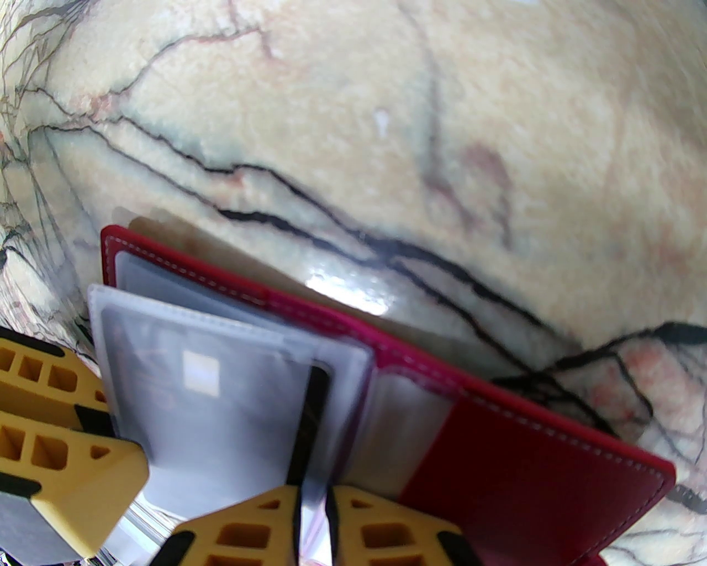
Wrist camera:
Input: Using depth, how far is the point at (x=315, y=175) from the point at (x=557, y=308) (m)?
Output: 0.050 metres
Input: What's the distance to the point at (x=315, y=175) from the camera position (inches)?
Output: 2.6 inches
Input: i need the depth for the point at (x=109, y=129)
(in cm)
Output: 8.9 centimetres
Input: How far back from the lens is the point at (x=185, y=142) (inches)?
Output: 3.0 inches
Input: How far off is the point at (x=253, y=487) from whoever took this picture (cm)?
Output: 9.2 centimetres
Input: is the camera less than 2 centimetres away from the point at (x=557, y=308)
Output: no
